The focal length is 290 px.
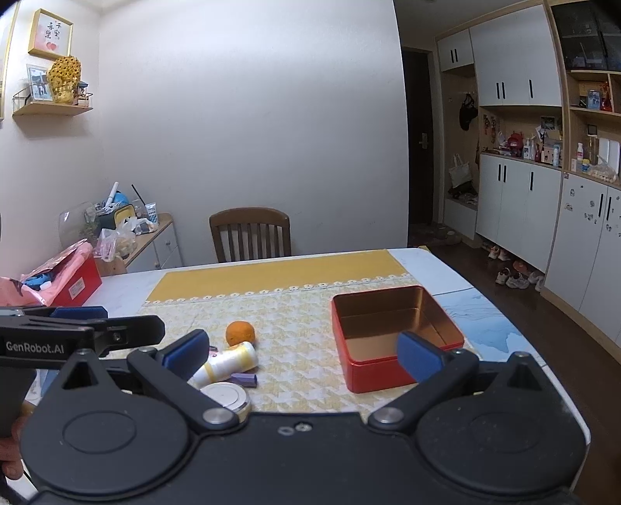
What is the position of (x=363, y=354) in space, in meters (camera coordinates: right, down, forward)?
(0.099, 0.149, 0.460)

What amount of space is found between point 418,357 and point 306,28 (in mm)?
1588

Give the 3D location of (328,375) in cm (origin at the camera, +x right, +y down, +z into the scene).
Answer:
(3.8, 17.3, 43.3)

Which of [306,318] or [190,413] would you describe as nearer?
[190,413]

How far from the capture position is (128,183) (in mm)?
1304

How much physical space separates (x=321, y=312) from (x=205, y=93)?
1.234 meters

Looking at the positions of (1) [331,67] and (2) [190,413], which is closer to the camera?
(2) [190,413]

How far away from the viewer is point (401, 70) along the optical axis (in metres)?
1.234

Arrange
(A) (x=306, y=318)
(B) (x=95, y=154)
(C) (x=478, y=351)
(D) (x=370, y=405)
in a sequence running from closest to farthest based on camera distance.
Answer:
1. (D) (x=370, y=405)
2. (C) (x=478, y=351)
3. (A) (x=306, y=318)
4. (B) (x=95, y=154)

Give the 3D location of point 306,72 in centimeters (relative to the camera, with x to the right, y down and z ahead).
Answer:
(1.1, -95.6, 120.7)

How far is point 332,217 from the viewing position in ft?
5.025

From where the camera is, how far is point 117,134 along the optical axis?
118.8 cm

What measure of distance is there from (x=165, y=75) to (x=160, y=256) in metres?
0.926

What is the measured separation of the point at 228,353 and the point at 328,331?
19.7cm

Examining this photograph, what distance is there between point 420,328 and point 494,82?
8.297ft

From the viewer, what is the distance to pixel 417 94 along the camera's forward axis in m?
2.683

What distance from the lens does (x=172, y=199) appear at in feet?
4.534

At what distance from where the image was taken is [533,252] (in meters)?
1.765

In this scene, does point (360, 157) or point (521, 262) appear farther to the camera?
point (521, 262)

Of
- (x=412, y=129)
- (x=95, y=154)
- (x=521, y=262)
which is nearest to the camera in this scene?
(x=95, y=154)

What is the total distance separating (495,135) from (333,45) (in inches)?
77.98

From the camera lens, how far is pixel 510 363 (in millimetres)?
72

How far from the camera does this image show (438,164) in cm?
296.2
